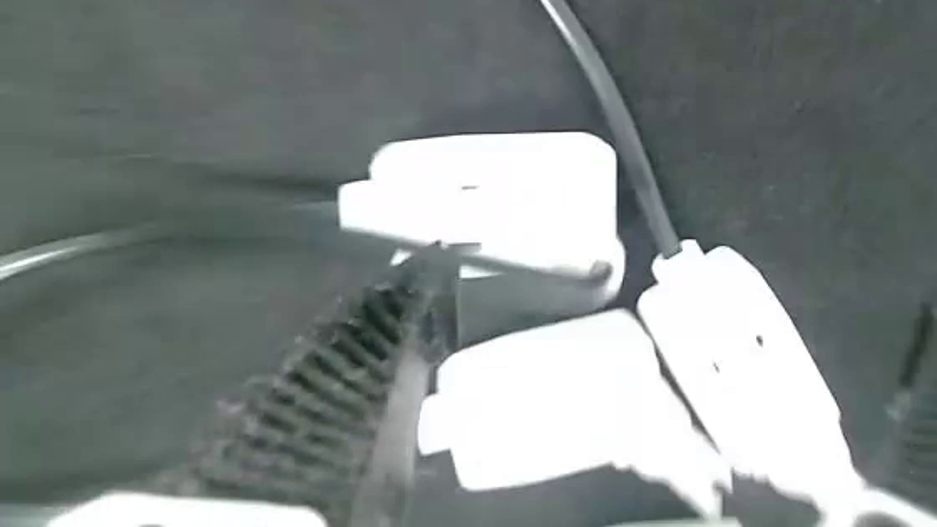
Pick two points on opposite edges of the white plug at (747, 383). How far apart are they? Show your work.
Actual size ≈ 3.2 cm
Opposite edges: (697, 414), (806, 348)
Apparent size = √((806 - 697)² + (414 - 348)²) = 127 px
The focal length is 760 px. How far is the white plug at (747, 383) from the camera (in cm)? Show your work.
Distance = focal length × actual size / apparent size = 760 × 3.2 / 127 = 19.1 cm
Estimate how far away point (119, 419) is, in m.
0.174
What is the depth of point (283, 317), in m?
0.173
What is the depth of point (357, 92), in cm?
16.4
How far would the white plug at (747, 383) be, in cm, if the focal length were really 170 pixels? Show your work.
Distance = focal length × actual size / apparent size = 170 × 3.2 / 127 = 4.3 cm
